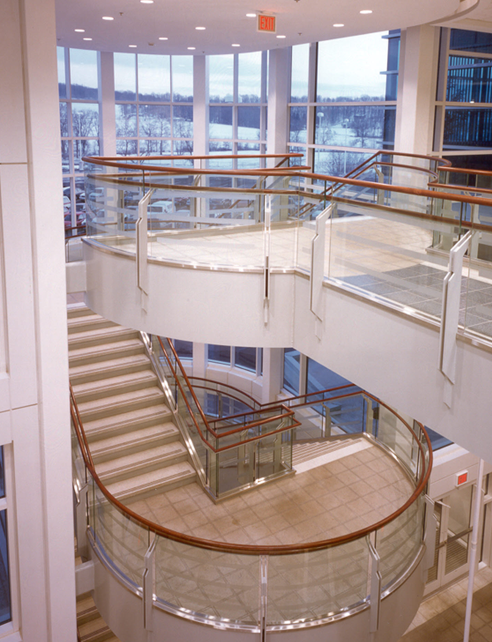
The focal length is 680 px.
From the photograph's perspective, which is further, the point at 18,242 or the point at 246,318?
the point at 246,318

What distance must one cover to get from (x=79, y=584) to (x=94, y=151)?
13.3 metres

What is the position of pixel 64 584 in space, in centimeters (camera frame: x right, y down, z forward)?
(-167, 244, 613)

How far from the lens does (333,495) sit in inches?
362

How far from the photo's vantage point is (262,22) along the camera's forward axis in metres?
9.29

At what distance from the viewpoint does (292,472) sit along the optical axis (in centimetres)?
974

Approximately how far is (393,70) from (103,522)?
1045 centimetres

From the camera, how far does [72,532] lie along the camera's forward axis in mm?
6167

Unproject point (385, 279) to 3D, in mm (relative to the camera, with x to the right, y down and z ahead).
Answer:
(1318, -392, 6494)

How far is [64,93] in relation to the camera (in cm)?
1763

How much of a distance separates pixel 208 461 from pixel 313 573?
110 inches

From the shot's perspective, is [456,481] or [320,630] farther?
[456,481]

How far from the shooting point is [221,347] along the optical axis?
2171cm

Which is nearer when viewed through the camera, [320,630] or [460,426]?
[460,426]

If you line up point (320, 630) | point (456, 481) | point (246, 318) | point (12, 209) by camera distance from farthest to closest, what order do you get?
point (456, 481), point (246, 318), point (320, 630), point (12, 209)

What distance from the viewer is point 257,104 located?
63.8 ft

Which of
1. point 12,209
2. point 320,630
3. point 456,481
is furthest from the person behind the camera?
point 456,481

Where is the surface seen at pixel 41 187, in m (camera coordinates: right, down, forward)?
(-1.63, -1.06, 5.42)

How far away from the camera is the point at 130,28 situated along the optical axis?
11.9m

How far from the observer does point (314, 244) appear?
7.51m

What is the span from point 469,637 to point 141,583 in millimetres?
6790

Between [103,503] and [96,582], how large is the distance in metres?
1.03

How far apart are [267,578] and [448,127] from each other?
9798 millimetres
